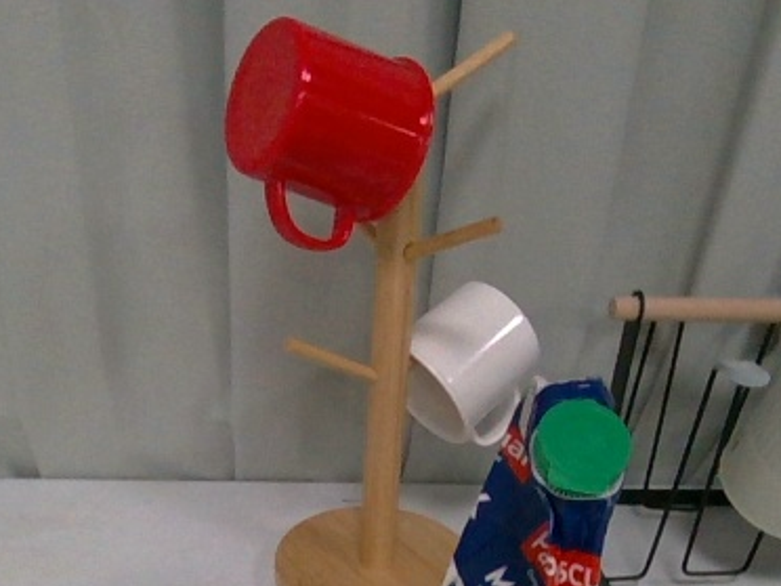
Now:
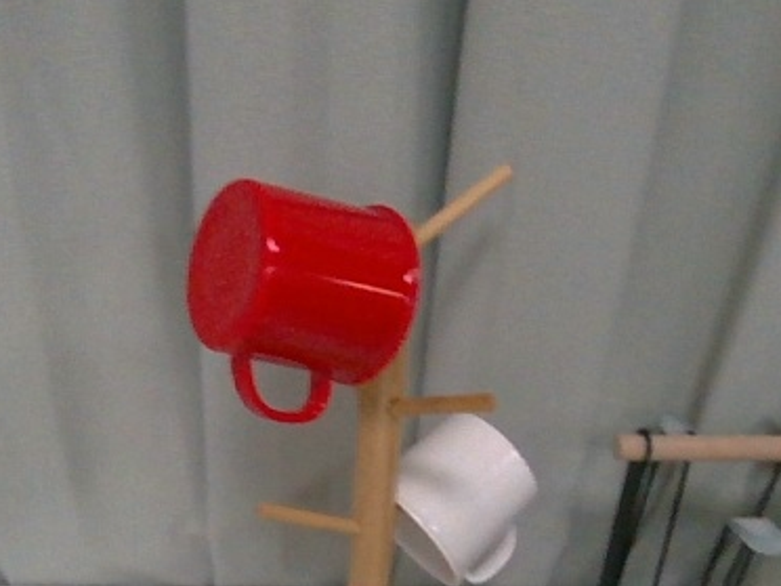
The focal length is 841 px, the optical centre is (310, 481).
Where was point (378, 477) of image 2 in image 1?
[395, 322]
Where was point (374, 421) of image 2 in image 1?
[391, 264]
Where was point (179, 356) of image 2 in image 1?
[208, 234]
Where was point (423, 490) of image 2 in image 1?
[437, 345]
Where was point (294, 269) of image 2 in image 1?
[324, 100]
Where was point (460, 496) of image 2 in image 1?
[472, 351]
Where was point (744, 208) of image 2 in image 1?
[728, 90]
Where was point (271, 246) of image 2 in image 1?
[304, 75]
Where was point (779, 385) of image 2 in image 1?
[764, 265]
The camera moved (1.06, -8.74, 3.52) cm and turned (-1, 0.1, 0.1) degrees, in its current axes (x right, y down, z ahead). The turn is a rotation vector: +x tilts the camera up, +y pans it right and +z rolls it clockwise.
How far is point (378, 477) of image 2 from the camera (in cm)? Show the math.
Same point in image 1: (395, 322)
Lens distortion: small
With the camera's turn undone = (395, 322) rotated by (1, -0.1, -0.1) degrees = (394, 307)
Disparity in y = 307 - 477 = -170 px
Pixels from centre = 307 - 481 = -174 px
Depth = (focal length · move down - pixels from centre · move ahead) / disparity = (841 · (-8.74) - (-174) · 3.52) / (-170) = (-7350.34 - (-612.48)) / (-170) = -6737.86 / (-170) = 39.6 cm
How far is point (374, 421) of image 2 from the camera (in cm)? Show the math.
Same point in image 1: (391, 264)
Lens distortion: small
With the camera's turn undone = (391, 264) rotated by (1, -0.1, -0.1) degrees = (390, 248)
Disparity in y = 248 - 421 = -173 px
Pixels from centre = 248 - 481 = -233 px
Depth = (focal length · move down - pixels from centre · move ahead) / disparity = (841 · (-8.74) - (-233) · 3.52) / (-173) = (-7350.34 - (-820.16)) / (-173) = -6530.18 / (-173) = 37.7 cm
